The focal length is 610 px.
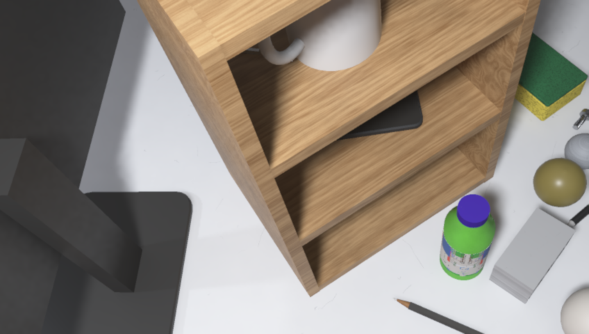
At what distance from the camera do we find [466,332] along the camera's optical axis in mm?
655

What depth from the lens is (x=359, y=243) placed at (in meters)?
0.716

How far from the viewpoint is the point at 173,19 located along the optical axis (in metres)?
0.343

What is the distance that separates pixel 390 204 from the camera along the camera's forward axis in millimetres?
733

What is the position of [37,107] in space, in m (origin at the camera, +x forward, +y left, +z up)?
(0.591, 0.250, 0.058)

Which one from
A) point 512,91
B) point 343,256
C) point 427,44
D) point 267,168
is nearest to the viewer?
point 267,168

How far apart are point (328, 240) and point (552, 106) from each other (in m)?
0.322

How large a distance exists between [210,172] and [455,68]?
348 millimetres

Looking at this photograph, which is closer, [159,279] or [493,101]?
[493,101]

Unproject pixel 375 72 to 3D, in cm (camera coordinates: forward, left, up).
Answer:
(47.9, -6.4, 7.5)

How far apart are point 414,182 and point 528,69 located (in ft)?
0.673

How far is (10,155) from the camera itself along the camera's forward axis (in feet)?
1.712

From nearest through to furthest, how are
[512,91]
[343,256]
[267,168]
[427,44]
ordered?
[267,168], [427,44], [512,91], [343,256]

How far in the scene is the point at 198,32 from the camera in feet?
1.100

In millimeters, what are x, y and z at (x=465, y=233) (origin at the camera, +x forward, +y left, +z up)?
(594, -168, -65)

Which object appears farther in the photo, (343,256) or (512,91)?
(343,256)

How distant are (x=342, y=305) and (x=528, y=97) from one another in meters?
0.348

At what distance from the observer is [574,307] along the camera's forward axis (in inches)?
23.78

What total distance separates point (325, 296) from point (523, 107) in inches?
13.89

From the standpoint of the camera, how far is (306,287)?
0.678 metres

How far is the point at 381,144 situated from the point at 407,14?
150 mm

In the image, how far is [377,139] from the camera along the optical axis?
615 mm

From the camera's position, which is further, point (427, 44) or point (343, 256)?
point (343, 256)
